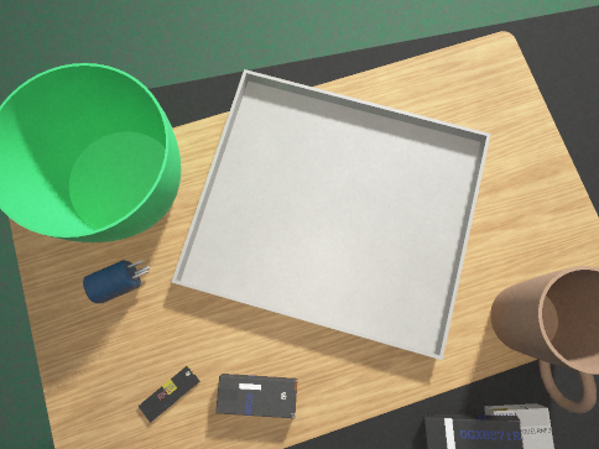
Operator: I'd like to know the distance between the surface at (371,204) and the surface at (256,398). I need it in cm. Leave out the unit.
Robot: 24.5
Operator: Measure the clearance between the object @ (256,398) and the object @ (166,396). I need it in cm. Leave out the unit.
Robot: 2.3
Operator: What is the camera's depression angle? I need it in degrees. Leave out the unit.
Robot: 78
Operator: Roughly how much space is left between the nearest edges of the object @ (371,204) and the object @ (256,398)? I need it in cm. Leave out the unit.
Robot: 6.1
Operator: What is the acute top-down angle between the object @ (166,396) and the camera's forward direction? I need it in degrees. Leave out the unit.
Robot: 53
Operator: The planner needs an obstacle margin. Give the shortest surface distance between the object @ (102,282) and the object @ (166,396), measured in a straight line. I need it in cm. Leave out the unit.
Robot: 9.9
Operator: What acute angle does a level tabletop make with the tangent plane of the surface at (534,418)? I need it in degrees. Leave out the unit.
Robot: 0
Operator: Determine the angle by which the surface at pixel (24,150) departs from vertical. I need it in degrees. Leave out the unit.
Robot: 9
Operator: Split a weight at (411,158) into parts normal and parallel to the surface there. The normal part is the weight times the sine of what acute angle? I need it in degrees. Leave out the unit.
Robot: 90
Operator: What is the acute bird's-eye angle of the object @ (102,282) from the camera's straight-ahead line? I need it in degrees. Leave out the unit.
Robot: 69
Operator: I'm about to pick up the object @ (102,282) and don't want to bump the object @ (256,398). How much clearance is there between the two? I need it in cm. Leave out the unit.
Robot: 13.0
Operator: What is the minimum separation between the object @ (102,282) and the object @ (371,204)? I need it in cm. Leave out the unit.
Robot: 2.6
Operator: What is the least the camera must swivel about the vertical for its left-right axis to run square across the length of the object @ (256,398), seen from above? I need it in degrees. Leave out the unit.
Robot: 83
